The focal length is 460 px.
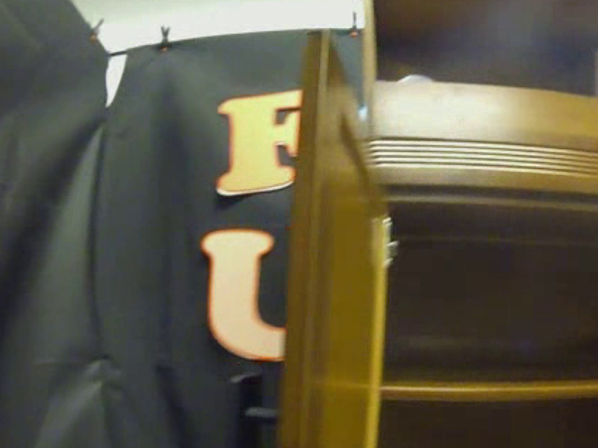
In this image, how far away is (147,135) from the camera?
112.7 centimetres

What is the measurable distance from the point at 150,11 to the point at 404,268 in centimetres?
152.0

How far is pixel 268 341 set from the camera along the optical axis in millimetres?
1007

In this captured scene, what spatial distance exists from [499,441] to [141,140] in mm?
1132

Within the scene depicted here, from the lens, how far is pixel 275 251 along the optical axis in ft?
3.417

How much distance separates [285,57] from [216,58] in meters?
0.202

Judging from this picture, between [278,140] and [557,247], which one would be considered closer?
[557,247]

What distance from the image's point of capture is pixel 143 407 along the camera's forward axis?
917 millimetres

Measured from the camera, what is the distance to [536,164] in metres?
0.436

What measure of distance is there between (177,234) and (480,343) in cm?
75.2

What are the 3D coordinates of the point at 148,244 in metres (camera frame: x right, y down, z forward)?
(-0.361, 0.048, 1.044)

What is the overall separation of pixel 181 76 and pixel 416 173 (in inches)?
38.38

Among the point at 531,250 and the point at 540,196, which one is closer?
the point at 540,196

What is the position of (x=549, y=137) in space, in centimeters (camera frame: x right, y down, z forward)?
(27.6, -12.1, 44.4)

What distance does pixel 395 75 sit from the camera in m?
0.963

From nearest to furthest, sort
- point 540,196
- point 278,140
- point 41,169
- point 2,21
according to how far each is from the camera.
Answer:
1. point 540,196
2. point 2,21
3. point 41,169
4. point 278,140

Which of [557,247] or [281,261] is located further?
[281,261]

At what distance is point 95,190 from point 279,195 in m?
0.462

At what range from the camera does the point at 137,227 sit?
3.419ft

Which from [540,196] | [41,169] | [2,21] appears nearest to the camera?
[540,196]

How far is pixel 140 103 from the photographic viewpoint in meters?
1.160

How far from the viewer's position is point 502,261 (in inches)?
27.92

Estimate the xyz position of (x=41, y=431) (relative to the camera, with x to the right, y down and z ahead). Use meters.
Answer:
(-0.543, 0.464, 0.729)
